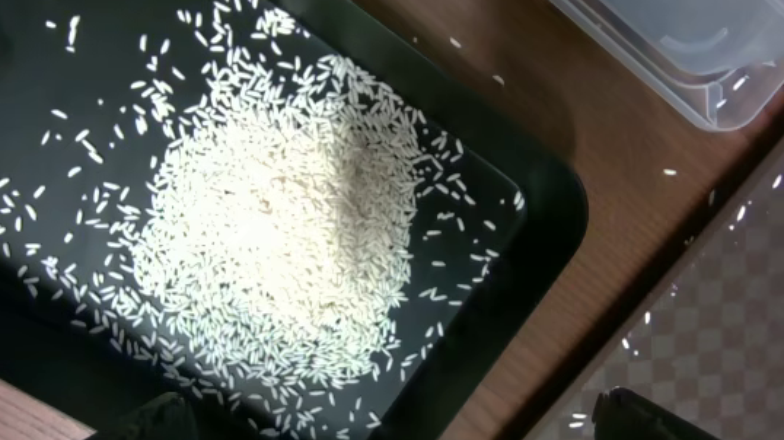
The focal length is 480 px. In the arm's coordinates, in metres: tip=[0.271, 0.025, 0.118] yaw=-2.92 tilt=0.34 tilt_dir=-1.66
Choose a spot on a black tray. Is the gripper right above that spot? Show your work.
Black tray: pixel (6, 331)
Spot straight below the gripper: (361, 288)
Error right in the image ≈ -0.148 m
Error up in the image ≈ -0.014 m
Image right, in the arm's axes = (cos(yaw), sin(yaw)) = (cos(-2.92), sin(-2.92)) = (-0.976, -0.220)
Image up, in the arm's axes = (-sin(yaw), cos(yaw)) = (0.220, -0.976)
Move = error right × image right + error up × image up = -0.148 × (-0.976, -0.220) + (-0.014) × (0.220, -0.976) = (0.141, 0.046) m
Target = tip + move = (0.271, 0.025) + (0.141, 0.046) = (0.412, 0.071) m
Length of the move = √(0.141² + 0.046²) = 0.148 m
Lined up (within 0.02 m)? 0.148 ≥ 0.02, so no
